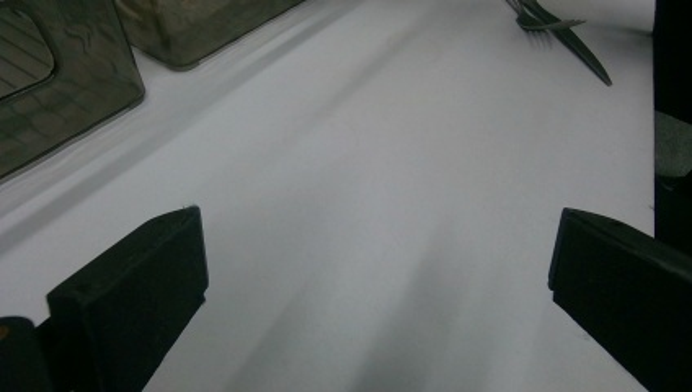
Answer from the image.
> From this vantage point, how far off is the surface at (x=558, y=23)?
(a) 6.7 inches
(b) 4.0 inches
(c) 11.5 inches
c
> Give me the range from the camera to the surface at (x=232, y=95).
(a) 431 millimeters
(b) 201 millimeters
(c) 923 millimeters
b
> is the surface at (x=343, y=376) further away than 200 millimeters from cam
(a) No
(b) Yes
a
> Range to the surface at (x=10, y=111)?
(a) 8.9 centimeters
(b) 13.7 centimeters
b
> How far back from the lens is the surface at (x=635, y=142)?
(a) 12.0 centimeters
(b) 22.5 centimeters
b
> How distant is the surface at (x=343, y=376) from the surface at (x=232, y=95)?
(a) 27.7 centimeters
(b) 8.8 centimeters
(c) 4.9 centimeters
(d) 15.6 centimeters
d
